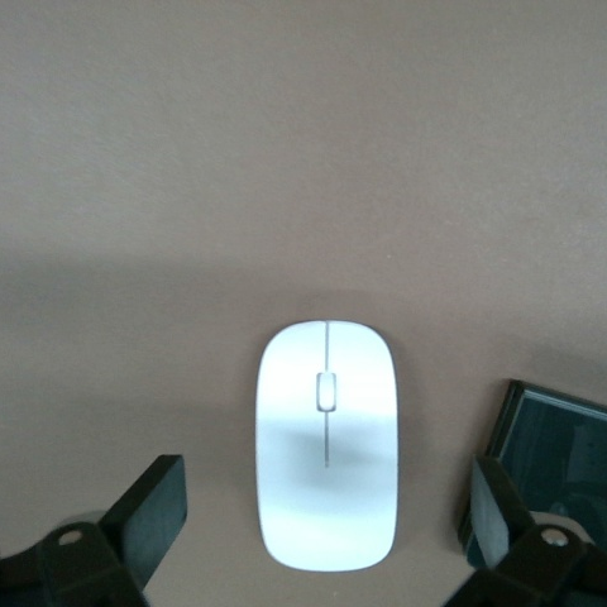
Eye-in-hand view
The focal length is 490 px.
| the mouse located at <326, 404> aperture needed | 2 in |
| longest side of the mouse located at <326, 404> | 4 in |
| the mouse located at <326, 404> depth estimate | 7 in |
